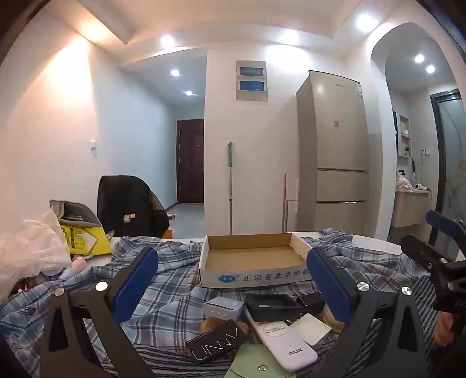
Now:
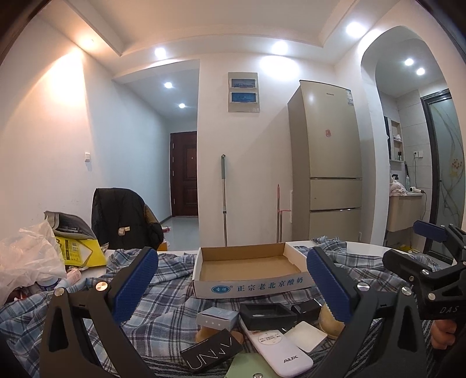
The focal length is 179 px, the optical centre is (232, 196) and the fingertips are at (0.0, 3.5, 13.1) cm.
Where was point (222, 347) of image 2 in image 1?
[228, 338]
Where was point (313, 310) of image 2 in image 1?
[318, 303]
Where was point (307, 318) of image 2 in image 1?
[312, 310]
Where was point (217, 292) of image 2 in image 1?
[223, 281]
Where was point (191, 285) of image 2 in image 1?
[197, 273]
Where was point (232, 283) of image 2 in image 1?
[238, 273]
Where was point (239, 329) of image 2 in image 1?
[245, 320]
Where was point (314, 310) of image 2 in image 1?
[319, 302]
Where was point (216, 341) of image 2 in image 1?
[221, 332]
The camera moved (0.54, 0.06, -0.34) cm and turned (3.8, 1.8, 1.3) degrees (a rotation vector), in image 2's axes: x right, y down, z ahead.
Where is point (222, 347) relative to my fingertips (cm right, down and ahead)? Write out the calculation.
Same point in image 1: (228, 338)
Lens distortion: too large to triangulate
Estimated depth ≈ 15.0 cm
Right of the camera ≈ -1.2 cm
Down from the camera ≈ 17.4 cm
Offset = (right, down, depth) − fingertips = (-1.2, 17.4, 15.0) − (0.0, 3.5, 13.1) = (-1.2, 13.9, 1.9) cm
Between the fingers? no
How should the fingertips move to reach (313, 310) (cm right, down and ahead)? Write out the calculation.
Same point in image 1: (318, 303)
Lens distortion: too large to triangulate
Estimated depth ≈ 21.2 cm
Right of the camera ≈ 12.3 cm
Down from the camera ≈ 17.5 cm
Offset = (right, down, depth) − fingertips = (12.3, 17.5, 21.2) − (0.0, 3.5, 13.1) = (12.3, 14.0, 8.1) cm
Between the fingers? no
